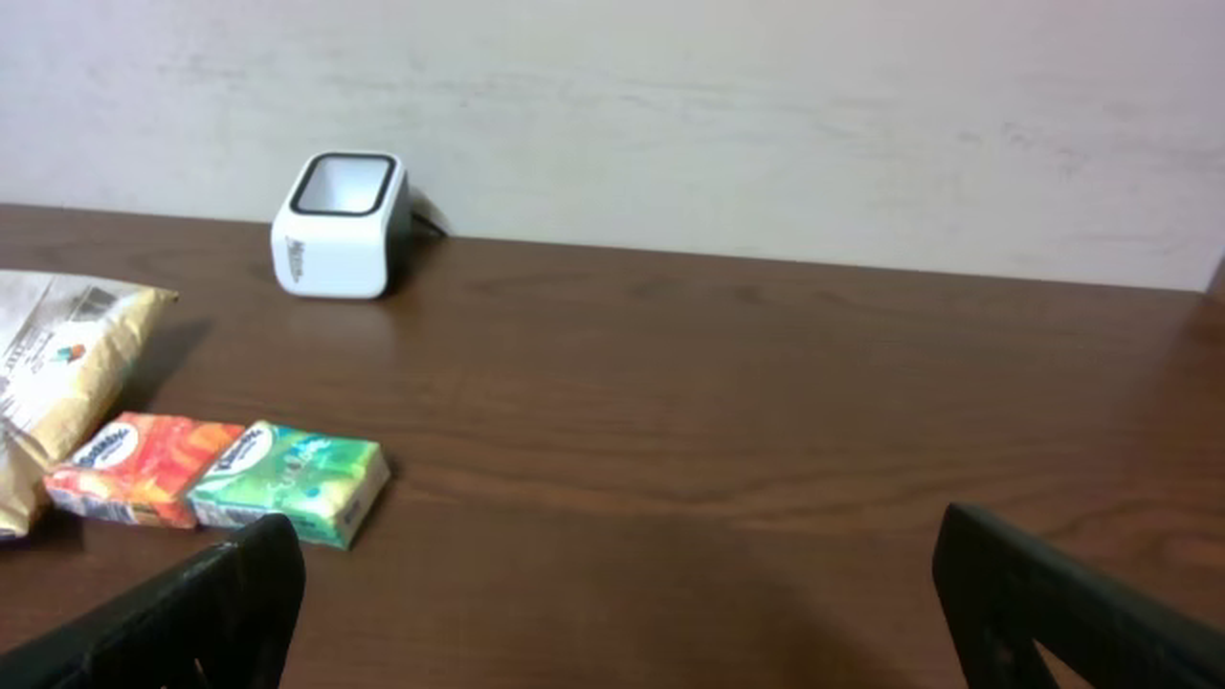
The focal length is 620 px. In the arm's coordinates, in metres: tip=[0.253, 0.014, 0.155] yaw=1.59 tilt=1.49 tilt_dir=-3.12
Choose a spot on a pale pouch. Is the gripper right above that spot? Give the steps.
Pale pouch: pixel (46, 364)
Where the gripper would land: below the image
Gap right in the image: about -0.299 m
Gap up in the image: about 0.215 m
Image right, in the arm's axes = (cos(yaw), sin(yaw)) = (cos(1.59), sin(1.59)) = (-0.019, 1.000)
Image up, in the arm's axes = (-sin(yaw), cos(yaw)) = (-1.000, -0.019)
Move = gap right * image right + gap up * image up = -0.299 * (-0.019, 1.000) + 0.215 * (-1.000, -0.019) = (-0.209, -0.303) m
Goal = tip + move = (0.253, 0.014) + (-0.209, -0.303) = (0.044, -0.289) m
Distance to move = sqrt((-0.209)^2 + (-0.303)^2) = 0.368 m
Lined up (within 0.02 m)? 0.368 >= 0.02, so no
